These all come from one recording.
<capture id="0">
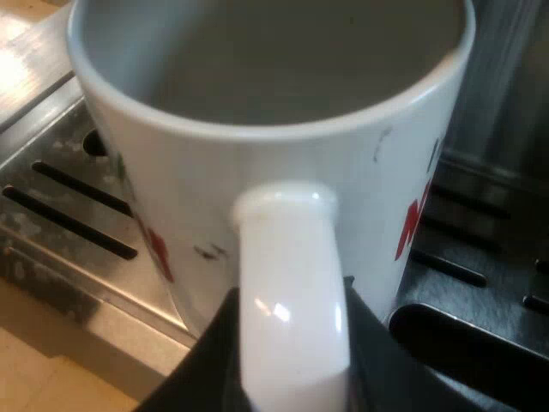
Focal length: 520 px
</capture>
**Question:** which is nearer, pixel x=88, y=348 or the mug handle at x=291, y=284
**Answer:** The mug handle at x=291, y=284.

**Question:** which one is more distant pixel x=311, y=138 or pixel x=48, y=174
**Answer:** Pixel x=48, y=174.

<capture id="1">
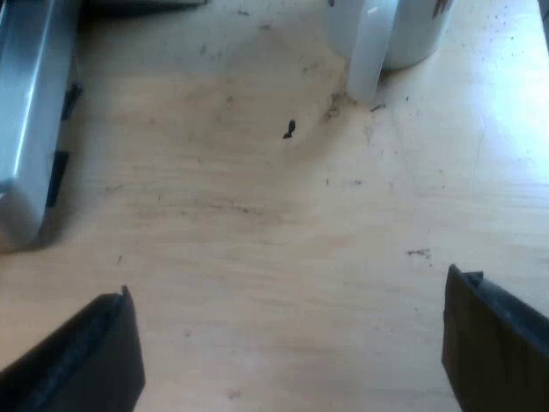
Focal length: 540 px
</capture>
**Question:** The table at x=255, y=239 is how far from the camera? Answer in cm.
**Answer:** 30.0 centimeters.

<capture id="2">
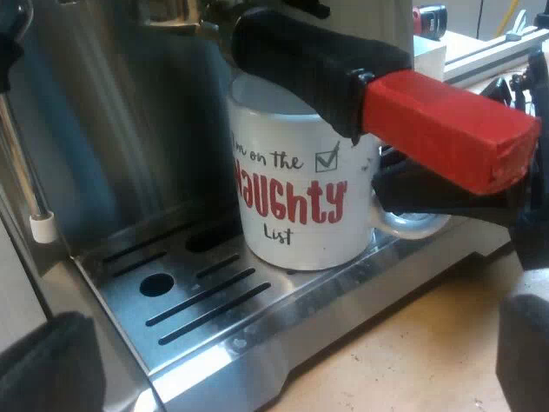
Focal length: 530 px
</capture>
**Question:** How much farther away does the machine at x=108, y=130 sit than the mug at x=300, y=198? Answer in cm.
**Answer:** 4.0 centimeters.

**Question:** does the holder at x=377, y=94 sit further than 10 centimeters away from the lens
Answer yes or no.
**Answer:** Yes.

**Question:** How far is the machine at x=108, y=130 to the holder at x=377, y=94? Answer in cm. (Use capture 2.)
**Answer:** 19.1 centimeters.

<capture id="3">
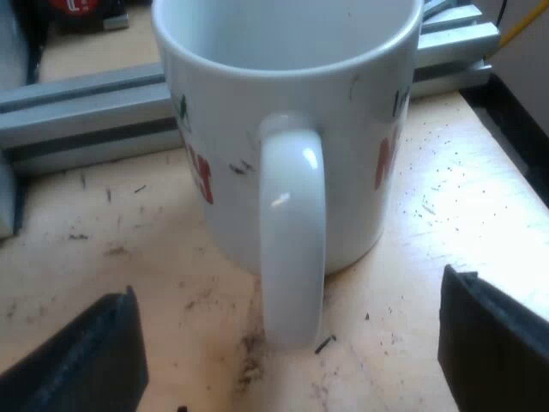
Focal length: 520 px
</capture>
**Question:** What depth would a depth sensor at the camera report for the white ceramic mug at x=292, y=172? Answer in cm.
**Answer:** 12.9 centimeters.

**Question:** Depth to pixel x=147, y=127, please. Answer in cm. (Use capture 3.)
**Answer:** 25.1 centimeters.

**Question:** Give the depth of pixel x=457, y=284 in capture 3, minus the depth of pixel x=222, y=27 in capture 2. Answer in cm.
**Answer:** -11.6 centimeters.

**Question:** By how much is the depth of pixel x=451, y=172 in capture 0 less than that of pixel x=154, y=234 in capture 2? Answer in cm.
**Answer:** 12.3 centimeters.

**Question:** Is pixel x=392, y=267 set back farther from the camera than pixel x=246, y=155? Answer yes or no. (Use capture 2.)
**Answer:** Yes.

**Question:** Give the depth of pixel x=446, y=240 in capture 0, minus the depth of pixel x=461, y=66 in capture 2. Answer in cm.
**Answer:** -40.0 centimeters.

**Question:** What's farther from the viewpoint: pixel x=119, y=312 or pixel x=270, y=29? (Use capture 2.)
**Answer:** Pixel x=119, y=312.

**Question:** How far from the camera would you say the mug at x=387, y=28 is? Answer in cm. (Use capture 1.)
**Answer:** 26.3 centimeters.

